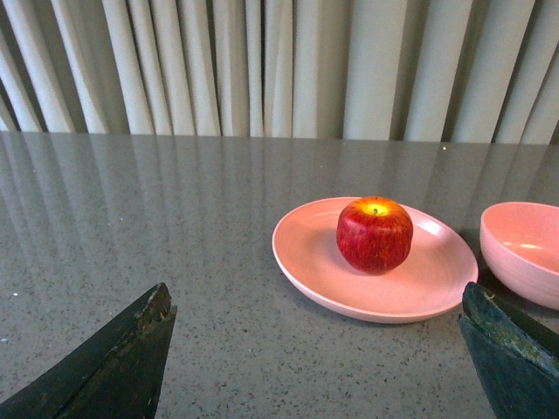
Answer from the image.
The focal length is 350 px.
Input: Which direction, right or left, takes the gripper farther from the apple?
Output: left
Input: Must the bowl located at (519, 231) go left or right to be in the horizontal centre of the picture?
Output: left
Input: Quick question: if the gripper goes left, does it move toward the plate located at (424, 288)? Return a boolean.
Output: false
